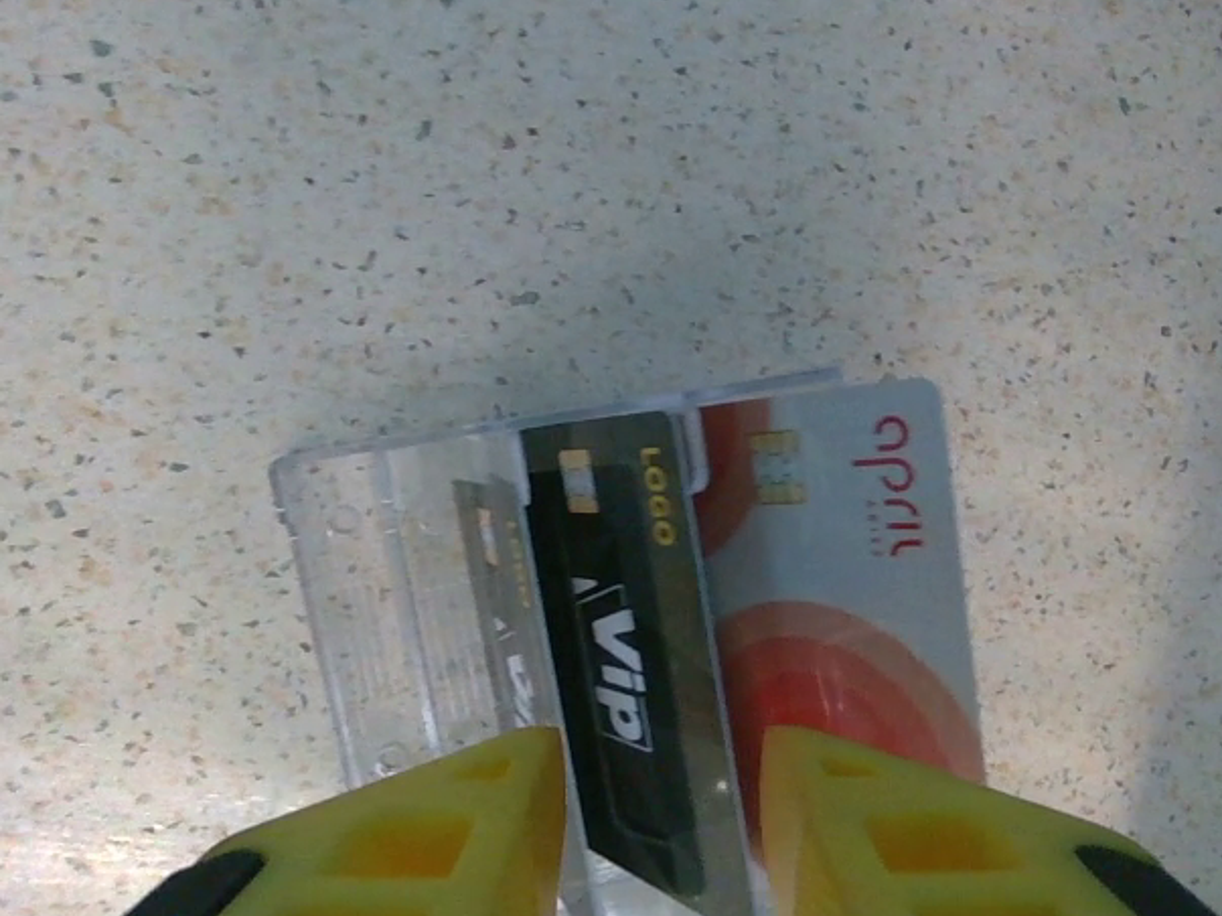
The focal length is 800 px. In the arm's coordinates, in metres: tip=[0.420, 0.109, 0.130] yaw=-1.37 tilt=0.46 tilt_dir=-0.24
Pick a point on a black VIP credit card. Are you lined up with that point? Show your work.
Black VIP credit card: pixel (619, 627)
Where the gripper would land: (609, 664)
Error right in the image ~ 0.001 m
Error up in the image ~ 0.007 m
Image right, in the arm's axes = (cos(yaw), sin(yaw)) = (cos(-1.37), sin(-1.37)) = (0.199, -0.980)
Image up, in the arm's axes = (-sin(yaw), cos(yaw)) = (0.980, 0.199)
Move = error right * image right + error up * image up = 0.001 * (0.199, -0.980) + 0.007 * (0.980, 0.199) = (0.007, 0.000) m
Target = tip + move = (0.420, 0.109) + (0.007, 0.000) = (0.427, 0.109) m
Length of the move = sqrt(0.007**2 + 0.000**2) = 0.007 m
Lined up (within 0.02 m)? 0.007 < 0.02, so yes
